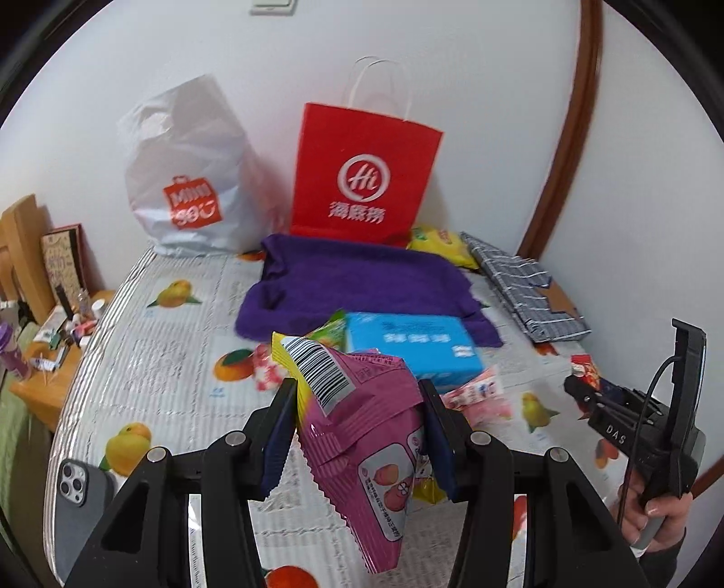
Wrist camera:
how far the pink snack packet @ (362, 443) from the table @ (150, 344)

Looks like 315 millimetres.

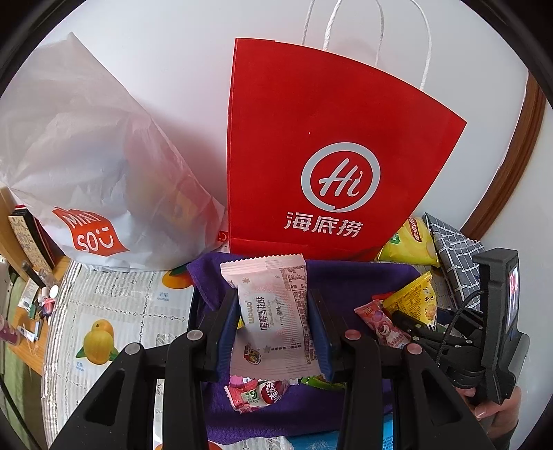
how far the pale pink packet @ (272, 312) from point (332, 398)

Looks like 179 millimetres.

